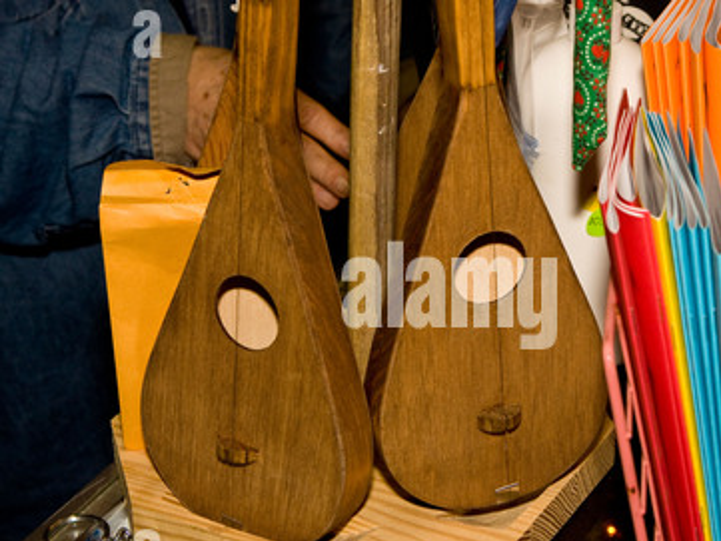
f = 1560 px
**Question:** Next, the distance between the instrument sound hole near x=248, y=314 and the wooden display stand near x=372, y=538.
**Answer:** The real-world distance between the instrument sound hole near x=248, y=314 and the wooden display stand near x=372, y=538 is approximately 17.9 cm.

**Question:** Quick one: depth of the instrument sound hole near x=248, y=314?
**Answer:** Along the camera's viewing axis, the instrument sound hole near x=248, y=314 is 104.8 cm out.

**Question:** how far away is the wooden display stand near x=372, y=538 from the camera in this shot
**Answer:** Along the camera's viewing axis, the wooden display stand near x=372, y=538 is 108.2 cm out.

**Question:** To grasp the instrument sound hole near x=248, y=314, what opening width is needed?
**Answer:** The breadth of the instrument sound hole near x=248, y=314 is about 5.3 cm.

